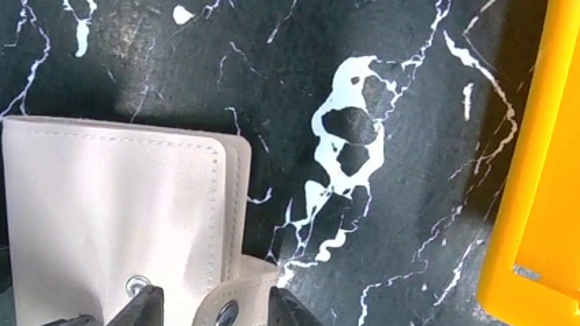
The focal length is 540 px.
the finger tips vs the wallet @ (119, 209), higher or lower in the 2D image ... lower
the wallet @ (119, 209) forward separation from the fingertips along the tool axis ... 3.1 centimetres
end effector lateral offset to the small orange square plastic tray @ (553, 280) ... right 8.6 centimetres
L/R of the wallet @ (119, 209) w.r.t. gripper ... left
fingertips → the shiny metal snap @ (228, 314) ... 1.0 centimetres
